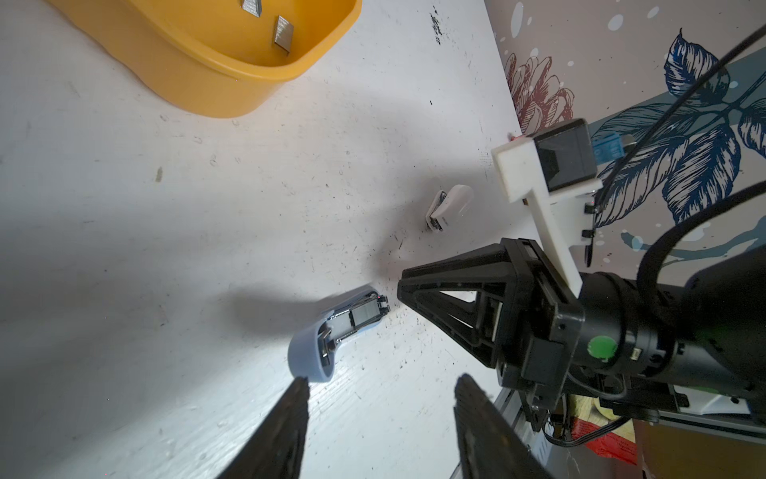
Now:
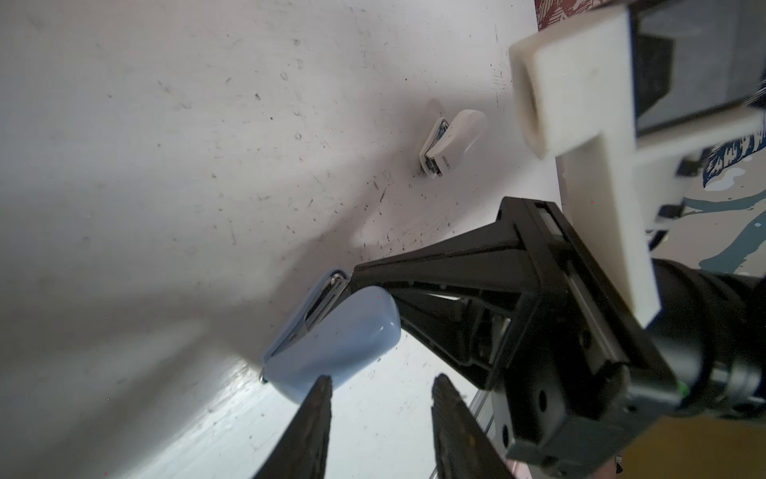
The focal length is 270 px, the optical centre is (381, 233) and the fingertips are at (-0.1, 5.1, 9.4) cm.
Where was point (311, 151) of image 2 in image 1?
[355, 216]
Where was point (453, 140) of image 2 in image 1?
[449, 206]
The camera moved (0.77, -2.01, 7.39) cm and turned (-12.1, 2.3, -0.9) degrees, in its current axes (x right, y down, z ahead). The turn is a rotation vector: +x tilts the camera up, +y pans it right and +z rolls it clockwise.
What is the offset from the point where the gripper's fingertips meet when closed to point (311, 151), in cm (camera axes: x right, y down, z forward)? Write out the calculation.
Match in image 1: (355, 216)
Lens distortion: small
Without the rotation = (355, 216) rotated by (12.1, -2.3, 0.9) degrees = (344, 156)
Shift in x = 344 − 311 = 33 px
Pixels from centre = 344 − 381 = -37 px
Depth = (focal length × move right − pixels from centre × move ahead) / shift = (270 × 0.77 − (-37) × 7.39) / 33 = (207.9 − (-273.43)) / 33 = 481.33 / 33 = 14.6 cm
Right of the camera ≈ -3.8 cm
Down from the camera ≈ -4.1 cm
Offset = (right, down, depth) − fingertips = (-3.8, -4.1, 14.6) − (-0.1, 5.1, 9.4) = (-3.7, -9.2, 5.2) cm
If I closed now, would that point be between the fingertips? no
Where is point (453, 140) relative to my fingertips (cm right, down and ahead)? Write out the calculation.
Match in image 1: (449, 206)
Lens distortion: small
Without the rotation = (449, 206) rotated by (12.1, -2.3, 0.9) degrees = (441, 148)
Shift in x = 441 − 453 = -12 px
Pixels from centre = 441 − 381 = 60 px
Depth = (focal length × move right − pixels from centre × move ahead) / shift = (270 × 0.77 − 60 × 7.39) / (-12) = (207.9 − 443.4) / (-12) = -235.5 / (-12) = 19.6 cm
Right of the camera ≈ 5.2 cm
Down from the camera ≈ -6.3 cm
Offset = (right, down, depth) − fingertips = (5.2, -6.3, 19.6) − (-0.1, 5.1, 9.4) = (5.3, -11.4, 10.2) cm
If I closed now, would that point be between the fingertips? no
